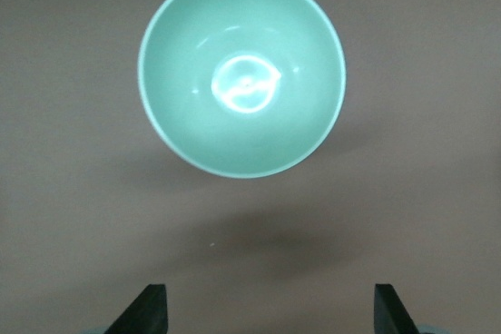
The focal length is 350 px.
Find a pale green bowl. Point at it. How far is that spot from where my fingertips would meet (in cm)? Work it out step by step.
Where the fingertips would meet: at (271, 292), depth ~ 16.4 cm
Pale green bowl: at (242, 73), depth ~ 27.3 cm
Ahead = object depth - fingertip depth = 27.3 - 16.4 = 10.9 cm
Right of the fingertips ~ -2.9 cm
Down from the fingertips ~ -12.8 cm
Distance = sqrt(ahead**2 + right**2 + down**2) = sqrt(10.9**2 + (-2.9)**2 + (-12.8)**2) = 17.1 cm
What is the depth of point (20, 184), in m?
0.27
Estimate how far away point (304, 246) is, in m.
0.31
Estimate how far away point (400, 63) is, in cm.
30.0
